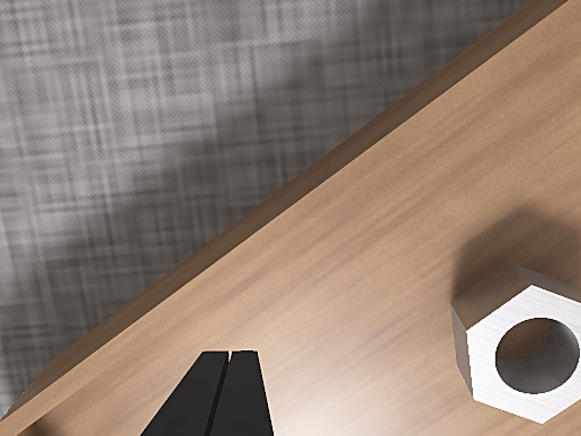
The distance between the camera and the tray at <404, 265> comes out to 19.0 cm.
The range from the camera to the nut at <544, 368> is 18.8 cm.
Point <145, 247> lies at roughly 19.4 cm from the camera.
The actual distance between the tray at <404, 265> and point <342, 287> is close to 2.1 cm.
The camera is separated from point <564, 328> by 18.3 cm.
Point <491, 198> sits 18.4 cm from the camera.
